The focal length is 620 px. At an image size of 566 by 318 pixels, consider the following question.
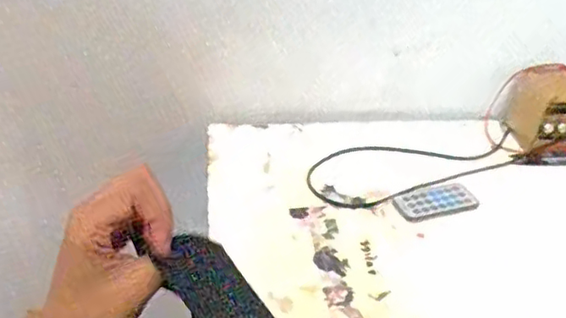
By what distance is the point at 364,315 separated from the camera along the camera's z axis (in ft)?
1.71

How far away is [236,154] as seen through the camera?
2.293 feet

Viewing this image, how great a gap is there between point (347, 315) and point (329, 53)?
0.29m

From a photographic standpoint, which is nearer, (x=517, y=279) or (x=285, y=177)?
(x=517, y=279)

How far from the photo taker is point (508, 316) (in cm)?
52.4

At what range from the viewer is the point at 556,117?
0.71 metres

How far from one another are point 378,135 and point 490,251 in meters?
0.20

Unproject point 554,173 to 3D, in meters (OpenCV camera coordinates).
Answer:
(0.302, 0.016, 0.687)

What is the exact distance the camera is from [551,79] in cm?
70.9

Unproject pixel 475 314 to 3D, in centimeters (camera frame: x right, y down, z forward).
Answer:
(16.3, 13.2, 52.6)

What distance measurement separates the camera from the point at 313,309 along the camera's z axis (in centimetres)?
52.5

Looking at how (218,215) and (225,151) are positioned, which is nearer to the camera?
(218,215)

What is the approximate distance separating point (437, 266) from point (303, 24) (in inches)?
10.33

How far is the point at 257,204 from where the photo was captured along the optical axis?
625 millimetres

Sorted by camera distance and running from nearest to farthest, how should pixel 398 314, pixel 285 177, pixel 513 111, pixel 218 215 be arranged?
1. pixel 398 314
2. pixel 218 215
3. pixel 285 177
4. pixel 513 111

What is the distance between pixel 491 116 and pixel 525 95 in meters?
0.05

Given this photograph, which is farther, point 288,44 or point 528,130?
point 528,130

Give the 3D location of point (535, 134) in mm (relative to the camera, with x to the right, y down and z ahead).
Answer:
(294, -29, 718)

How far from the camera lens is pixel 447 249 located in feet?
1.94

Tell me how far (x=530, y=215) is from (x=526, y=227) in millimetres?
20

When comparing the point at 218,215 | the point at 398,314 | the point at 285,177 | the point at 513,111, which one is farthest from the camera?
the point at 513,111

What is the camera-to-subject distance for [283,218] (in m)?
0.62

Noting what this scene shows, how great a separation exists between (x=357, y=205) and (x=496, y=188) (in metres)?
0.15
